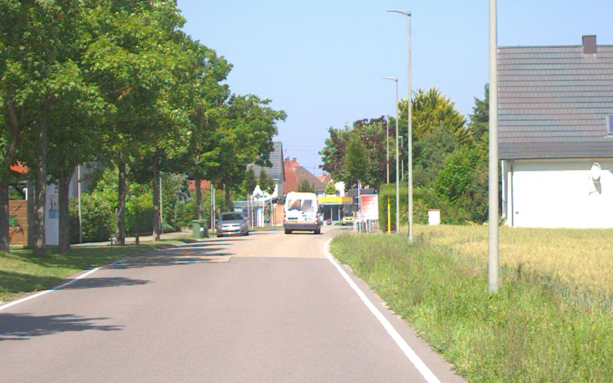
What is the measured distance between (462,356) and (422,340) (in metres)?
2.66

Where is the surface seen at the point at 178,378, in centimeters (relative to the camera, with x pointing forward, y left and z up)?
(1721, 117, -170)

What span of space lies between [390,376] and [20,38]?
1960cm

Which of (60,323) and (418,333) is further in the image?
(60,323)

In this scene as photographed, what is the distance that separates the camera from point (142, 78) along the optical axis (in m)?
47.7

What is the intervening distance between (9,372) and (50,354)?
251 cm

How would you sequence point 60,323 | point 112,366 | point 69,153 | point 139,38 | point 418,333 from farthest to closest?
point 69,153
point 139,38
point 60,323
point 418,333
point 112,366

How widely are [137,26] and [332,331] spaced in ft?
82.6

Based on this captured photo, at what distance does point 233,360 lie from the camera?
764 inches

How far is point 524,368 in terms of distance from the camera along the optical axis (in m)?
14.2

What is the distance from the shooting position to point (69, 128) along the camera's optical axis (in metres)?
59.9

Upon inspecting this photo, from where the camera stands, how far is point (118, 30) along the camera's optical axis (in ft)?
155

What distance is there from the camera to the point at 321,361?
19.3 metres

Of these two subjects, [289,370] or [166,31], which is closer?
[289,370]

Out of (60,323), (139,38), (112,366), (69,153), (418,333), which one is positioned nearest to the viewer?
(112,366)

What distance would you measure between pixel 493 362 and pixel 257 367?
2.49 m

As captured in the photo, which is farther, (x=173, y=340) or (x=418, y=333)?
(x=418, y=333)

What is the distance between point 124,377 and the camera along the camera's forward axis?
680 inches

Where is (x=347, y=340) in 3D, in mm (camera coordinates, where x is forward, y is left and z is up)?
(22163, -484, -1733)

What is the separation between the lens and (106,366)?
18549 millimetres

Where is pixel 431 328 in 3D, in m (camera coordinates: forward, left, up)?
(23.73, -1.57, -1.71)

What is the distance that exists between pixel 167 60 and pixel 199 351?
2843cm

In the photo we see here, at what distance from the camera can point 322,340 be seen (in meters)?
22.2
